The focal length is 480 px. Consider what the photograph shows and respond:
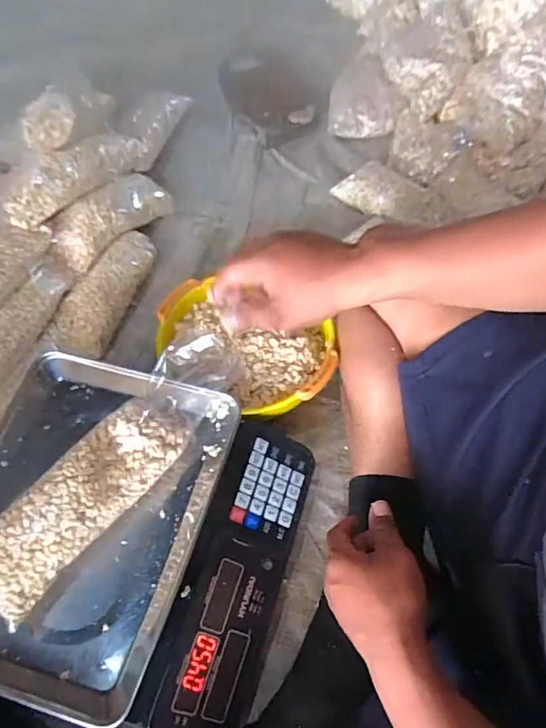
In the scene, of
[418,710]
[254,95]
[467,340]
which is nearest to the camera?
[418,710]

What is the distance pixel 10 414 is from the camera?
0.517 metres

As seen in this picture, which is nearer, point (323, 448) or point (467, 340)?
point (467, 340)

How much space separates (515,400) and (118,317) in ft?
1.732

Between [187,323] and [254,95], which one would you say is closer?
[187,323]

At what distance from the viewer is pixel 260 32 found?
3.733 ft

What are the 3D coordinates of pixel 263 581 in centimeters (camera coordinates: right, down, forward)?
(-1.0, 23.0, 46.2)

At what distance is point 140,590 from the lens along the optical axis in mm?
413

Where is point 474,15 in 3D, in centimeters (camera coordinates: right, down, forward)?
(33.1, -53.5, 95.3)

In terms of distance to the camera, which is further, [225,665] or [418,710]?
[225,665]

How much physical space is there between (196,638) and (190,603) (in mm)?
33

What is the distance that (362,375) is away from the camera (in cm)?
55.1

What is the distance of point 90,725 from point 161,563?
14.4 cm

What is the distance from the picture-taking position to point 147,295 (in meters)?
0.769

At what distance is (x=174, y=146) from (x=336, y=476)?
69.5 cm

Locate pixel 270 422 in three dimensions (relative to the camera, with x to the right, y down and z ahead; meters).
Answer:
(-0.003, 0.082, 0.593)

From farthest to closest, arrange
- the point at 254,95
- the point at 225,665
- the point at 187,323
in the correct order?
the point at 254,95, the point at 187,323, the point at 225,665

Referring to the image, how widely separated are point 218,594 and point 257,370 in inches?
10.18

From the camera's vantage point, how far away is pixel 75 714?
1.112ft

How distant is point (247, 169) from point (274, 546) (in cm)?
67.3

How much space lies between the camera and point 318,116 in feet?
3.397

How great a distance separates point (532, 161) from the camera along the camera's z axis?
2.682 ft

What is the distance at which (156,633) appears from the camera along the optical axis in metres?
0.395
